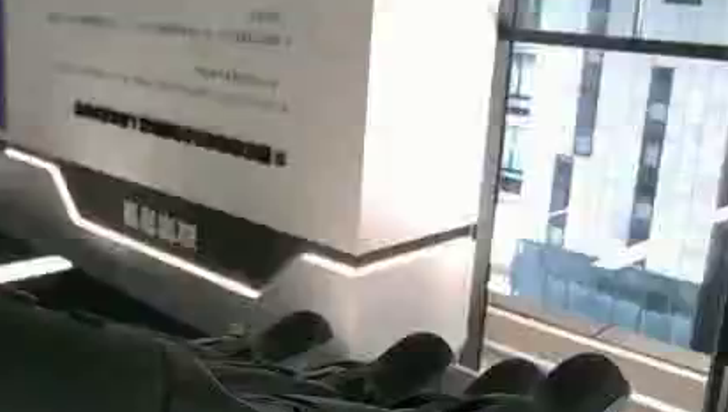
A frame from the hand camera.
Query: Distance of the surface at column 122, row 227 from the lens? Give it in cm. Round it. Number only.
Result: 497
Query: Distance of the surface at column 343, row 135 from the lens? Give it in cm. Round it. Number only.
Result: 361
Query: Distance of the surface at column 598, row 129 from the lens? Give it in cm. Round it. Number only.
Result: 413
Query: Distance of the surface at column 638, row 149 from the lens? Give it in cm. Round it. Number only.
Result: 399
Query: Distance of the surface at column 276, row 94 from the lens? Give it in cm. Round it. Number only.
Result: 390
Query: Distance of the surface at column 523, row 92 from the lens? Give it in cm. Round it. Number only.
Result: 441
